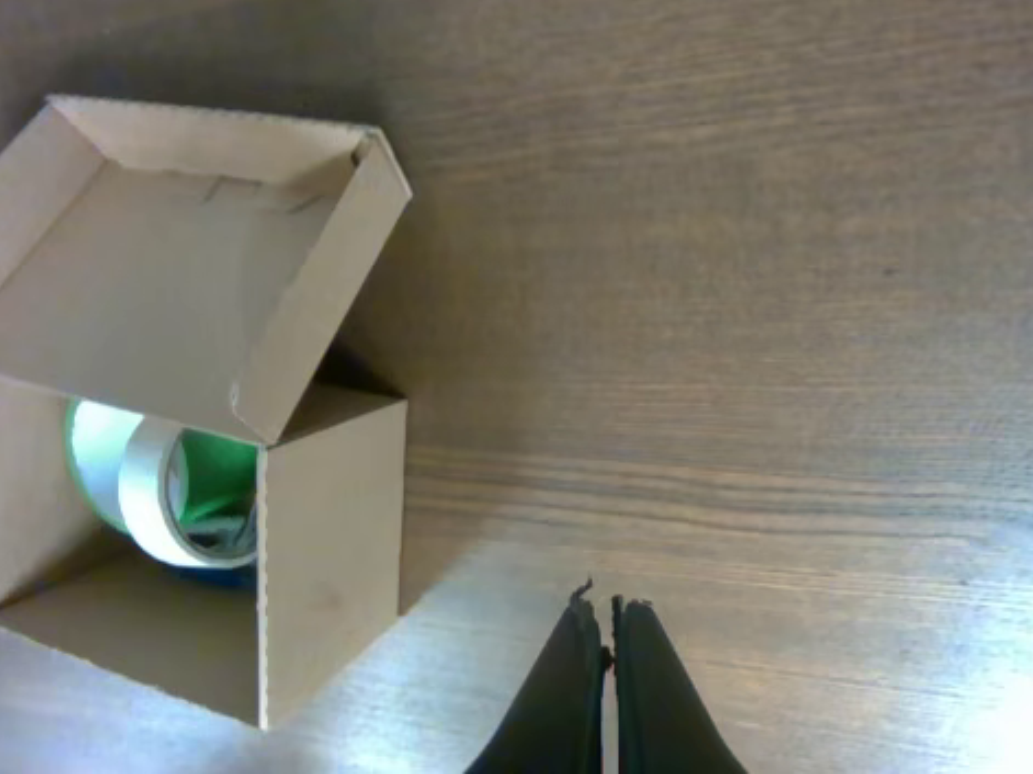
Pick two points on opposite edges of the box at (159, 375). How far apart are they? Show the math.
Physical span ≈ 27.7 cm
Endpoints: (154, 685), (165, 106)
Span in pixels = √((165 - 154)² + (685 - 106)²) = 579 px
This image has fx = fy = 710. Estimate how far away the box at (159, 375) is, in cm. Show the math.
Distance from the camera = focal length × physical span / span in pixels = 710 × 27.7 / 579 = 34.0 cm
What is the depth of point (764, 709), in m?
0.345
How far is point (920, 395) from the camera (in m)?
0.298
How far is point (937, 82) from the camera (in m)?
0.275
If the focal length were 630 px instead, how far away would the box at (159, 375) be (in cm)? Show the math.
Distance from the camera = focal length × physical span / span in pixels = 630 × 27.7 / 579 = 30.1 cm
